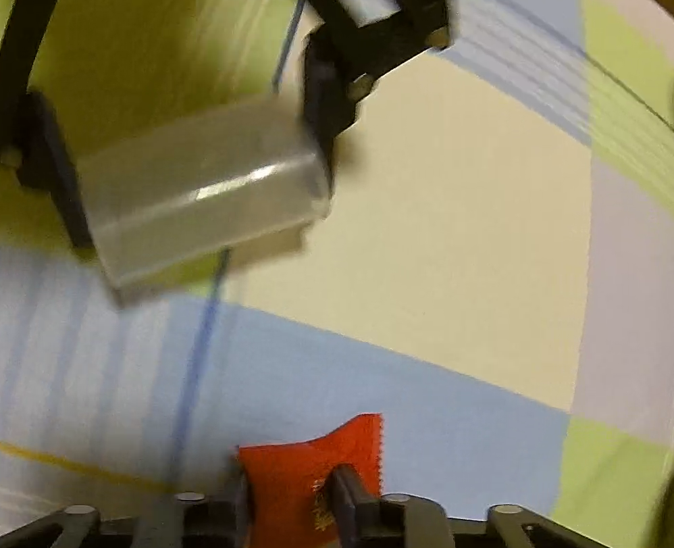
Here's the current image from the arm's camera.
Input: Taking the red candy packet @ (x=294, y=495) as the closer one, how much farther is the spot at (x=284, y=299) (centimeters)? Leave out the unit.
Output: 3.0
Input: the spot at (x=131, y=54) further from lens than the spot at (x=371, y=37)
Yes or no?
Output: Yes
Input: Farther one, the spot at (x=216, y=91) or the spot at (x=224, y=533)?
Output: spot at (x=216, y=91)
Input: Which one's further back, the spot at (x=436, y=513) or the spot at (x=339, y=22)?
Output: spot at (x=339, y=22)
Input: How far are the spot at (x=224, y=533) and the red candy packet @ (x=294, y=495) from each other (centimeters)? Leave out the unit.
Output: 3.8
Input: The spot at (x=216, y=91) to the spot at (x=371, y=37), how far (centimeters)? Leave out the unit.
Output: 5.9
Input: Distance between the spot at (x=339, y=22) and the spot at (x=131, y=54) please
Measure in centimeters. Leave out the unit.
Output: 7.7
